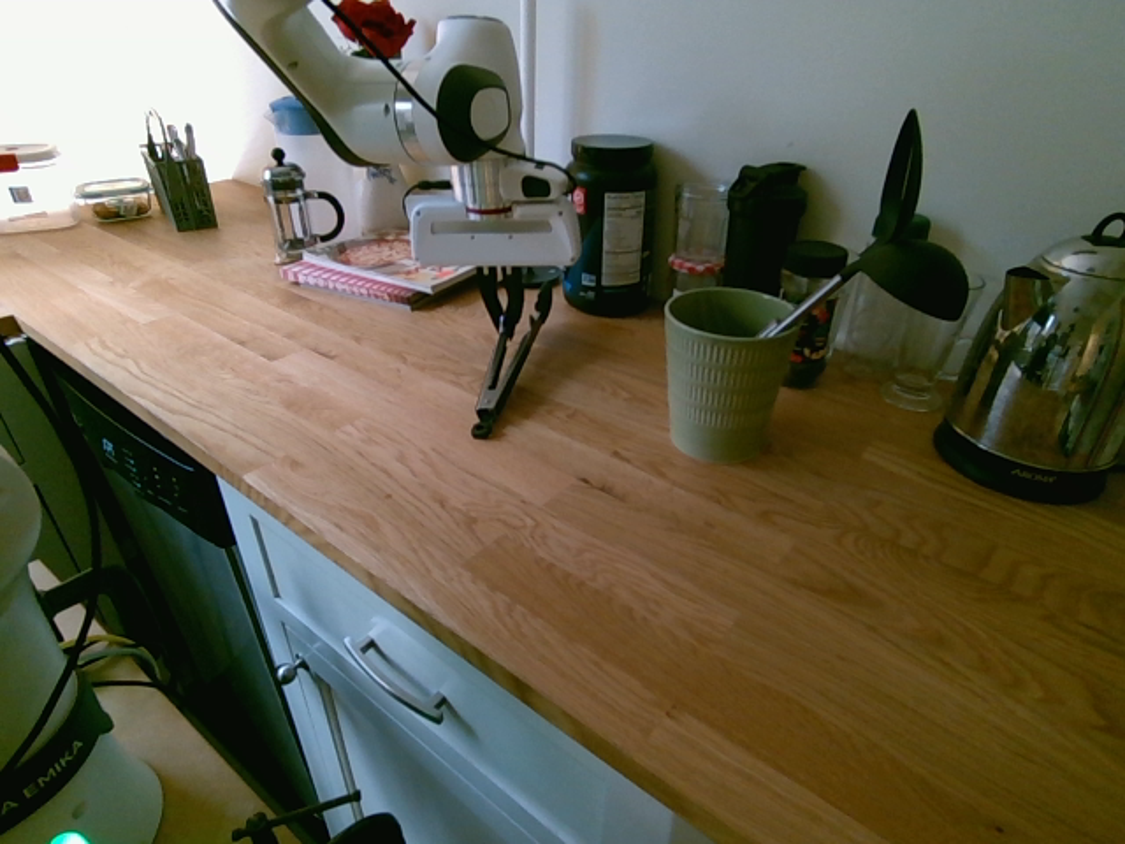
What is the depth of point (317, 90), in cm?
62.3
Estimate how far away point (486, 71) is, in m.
0.659
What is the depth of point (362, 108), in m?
0.646
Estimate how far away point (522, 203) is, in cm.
75.2
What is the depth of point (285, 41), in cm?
56.3
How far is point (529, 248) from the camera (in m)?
0.793
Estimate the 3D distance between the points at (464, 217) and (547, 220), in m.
0.095
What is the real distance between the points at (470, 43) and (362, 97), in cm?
11.6
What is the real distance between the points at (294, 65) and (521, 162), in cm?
24.6
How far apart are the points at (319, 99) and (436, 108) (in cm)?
11.3
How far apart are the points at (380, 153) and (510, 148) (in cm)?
14.0
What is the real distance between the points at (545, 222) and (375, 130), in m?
0.209
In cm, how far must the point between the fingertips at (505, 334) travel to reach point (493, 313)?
3.6
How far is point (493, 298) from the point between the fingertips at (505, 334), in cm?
5.5
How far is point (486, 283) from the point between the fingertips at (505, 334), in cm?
7.4
